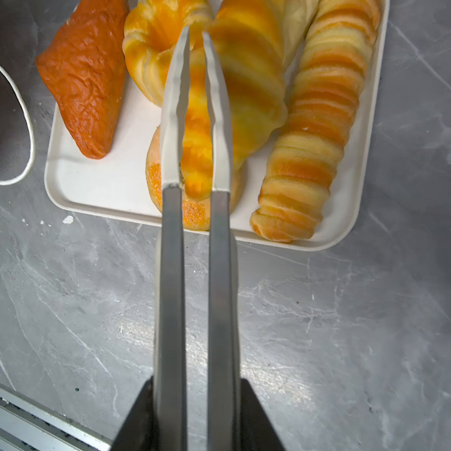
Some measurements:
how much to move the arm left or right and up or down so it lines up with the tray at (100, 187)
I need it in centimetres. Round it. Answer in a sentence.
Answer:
The alignment correction needed for the tray at (100, 187) in the gripper frame is 10 centimeters left and 0 centimeters up.
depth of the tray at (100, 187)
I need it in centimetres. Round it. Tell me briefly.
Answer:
The depth of the tray at (100, 187) is 29 centimeters.
